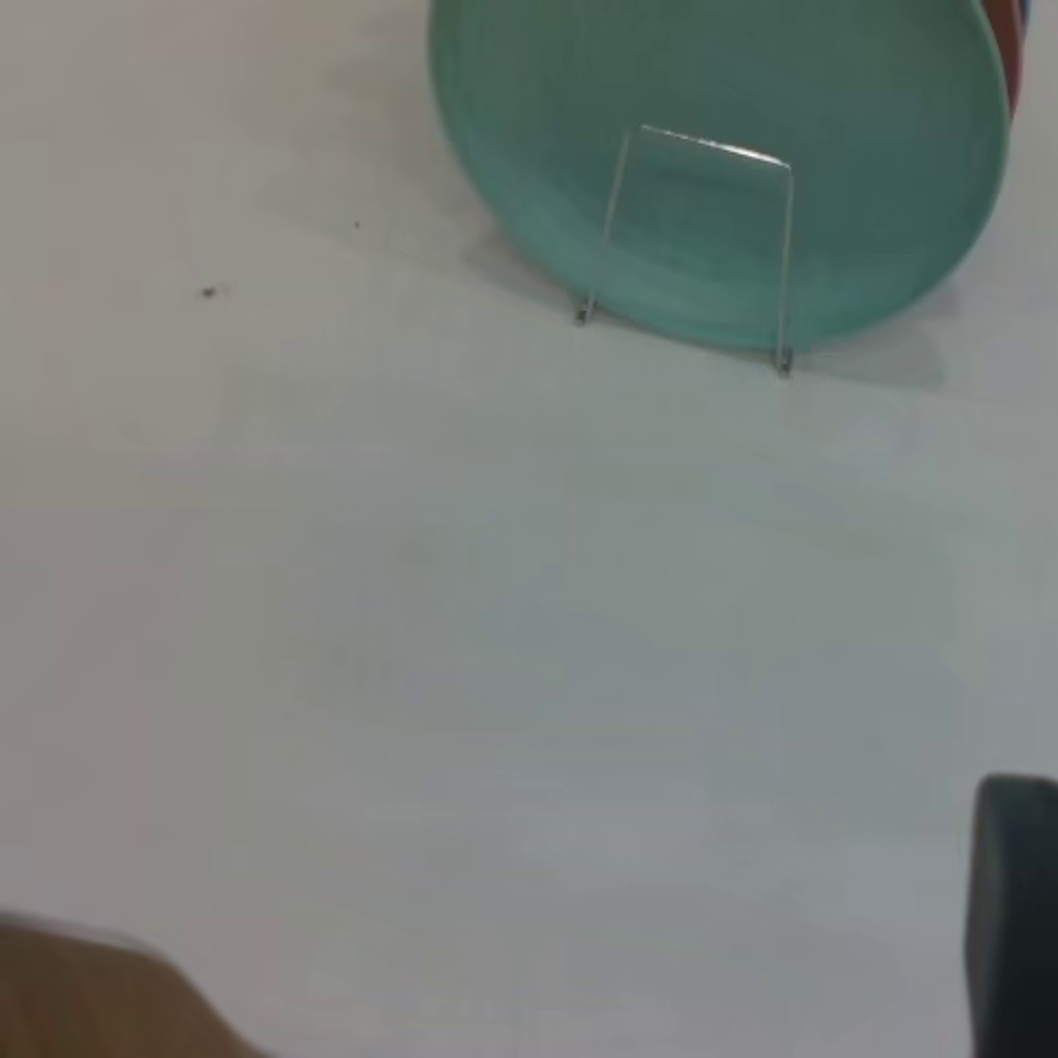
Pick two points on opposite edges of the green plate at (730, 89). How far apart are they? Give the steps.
Real size ≈ 20.1 cm
Edge pixels: (474, 186), (999, 186)
Size in pixels = 999 - 474 = 525 px
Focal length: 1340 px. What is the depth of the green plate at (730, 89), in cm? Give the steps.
Distance = focal length · real size / size in pixels = 1340 · 20.1 / 525 = 51.3 cm
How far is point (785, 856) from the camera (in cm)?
43.6
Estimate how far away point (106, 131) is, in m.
0.57
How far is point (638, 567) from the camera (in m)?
0.48
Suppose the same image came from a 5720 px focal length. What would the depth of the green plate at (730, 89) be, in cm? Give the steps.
Distance = focal length · real size / size in pixels = 5720 · 20.1 / 525 = 219.0 cm
